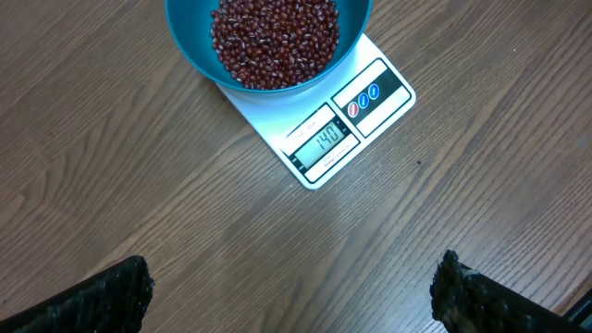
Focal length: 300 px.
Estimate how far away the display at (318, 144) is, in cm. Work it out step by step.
Actual size ≈ 5.3 cm
Edges: (300, 161), (338, 128)
Size in pixels = √((338 - 300)² + (161 - 128)²) = 50 px
Depth = focal length × actual size / size in pixels = 300 × 5.3 / 50 = 31.8 cm
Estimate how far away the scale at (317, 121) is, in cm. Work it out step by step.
Actual size ≈ 15.2 cm
Edges: (265, 140), (375, 45)
Size in pixels = √((375 - 265)² + (140 - 45)²) = 145 px
Depth = focal length × actual size / size in pixels = 300 × 15.2 / 145 = 31.4 cm
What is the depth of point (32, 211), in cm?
34.1
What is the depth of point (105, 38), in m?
0.355
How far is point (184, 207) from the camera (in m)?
0.332
